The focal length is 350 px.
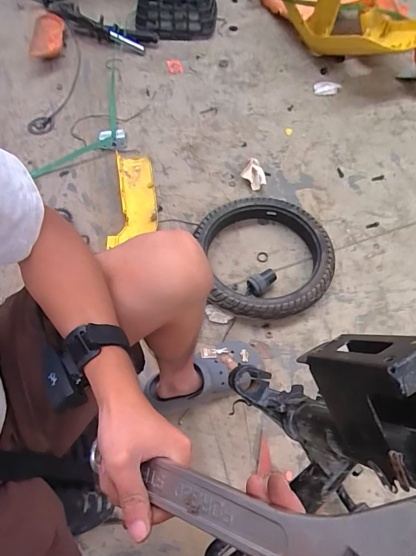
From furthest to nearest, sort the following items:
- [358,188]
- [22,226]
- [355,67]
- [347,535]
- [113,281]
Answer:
[355,67], [358,188], [113,281], [22,226], [347,535]

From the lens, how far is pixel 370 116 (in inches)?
46.59

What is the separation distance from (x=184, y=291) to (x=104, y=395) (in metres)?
0.16

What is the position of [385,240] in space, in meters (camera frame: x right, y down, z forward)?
(0.494, -0.096, 0.975)

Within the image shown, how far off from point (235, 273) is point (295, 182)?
0.37 m

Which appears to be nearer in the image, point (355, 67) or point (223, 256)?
point (223, 256)

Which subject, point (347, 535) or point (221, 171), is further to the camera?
point (221, 171)

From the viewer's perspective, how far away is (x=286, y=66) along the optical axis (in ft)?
4.23

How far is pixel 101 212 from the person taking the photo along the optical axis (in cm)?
102.5

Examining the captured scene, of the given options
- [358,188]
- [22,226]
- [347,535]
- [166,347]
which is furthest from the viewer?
[358,188]

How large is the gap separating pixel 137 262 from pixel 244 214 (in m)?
0.62

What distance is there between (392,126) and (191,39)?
754mm

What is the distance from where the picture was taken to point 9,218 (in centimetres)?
32.6

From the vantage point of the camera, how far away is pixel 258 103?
120.3cm

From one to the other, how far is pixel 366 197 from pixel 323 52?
0.55m

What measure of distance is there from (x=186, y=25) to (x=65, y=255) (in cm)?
127.0

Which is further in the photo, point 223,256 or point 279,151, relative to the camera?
point 279,151

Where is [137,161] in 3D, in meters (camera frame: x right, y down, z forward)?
(-0.213, -0.341, 1.096)

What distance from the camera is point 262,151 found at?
111.7 centimetres

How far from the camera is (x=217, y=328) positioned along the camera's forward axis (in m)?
0.84

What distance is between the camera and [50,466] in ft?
1.53

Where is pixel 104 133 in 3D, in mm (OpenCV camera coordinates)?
(-319, -435, 1138)

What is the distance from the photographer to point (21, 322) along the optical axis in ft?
1.38
